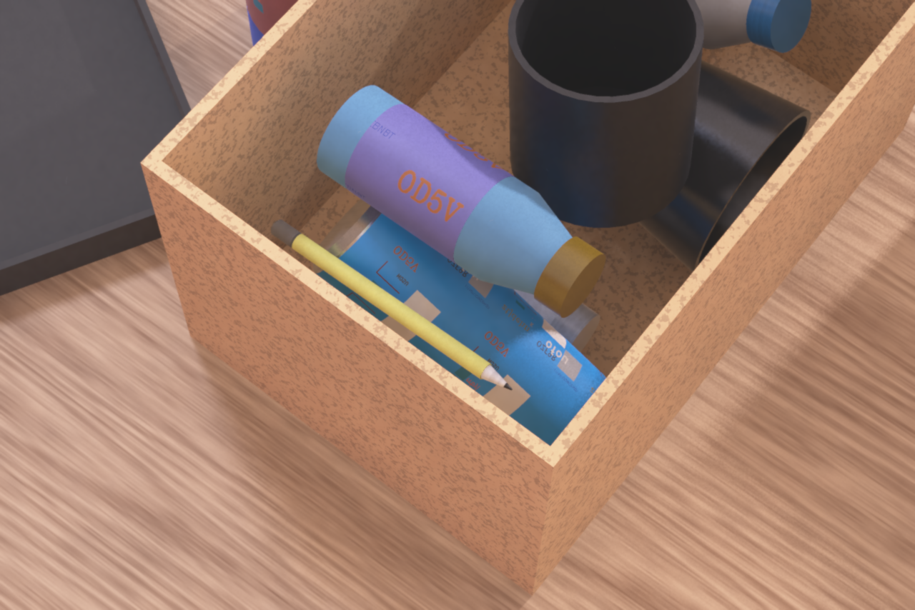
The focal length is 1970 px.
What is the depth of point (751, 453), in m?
0.896
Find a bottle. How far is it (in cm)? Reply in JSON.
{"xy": [456, 201], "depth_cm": 77.5}
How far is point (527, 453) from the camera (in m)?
0.721
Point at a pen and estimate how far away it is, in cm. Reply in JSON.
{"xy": [387, 303], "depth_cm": 80.3}
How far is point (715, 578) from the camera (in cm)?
87.2
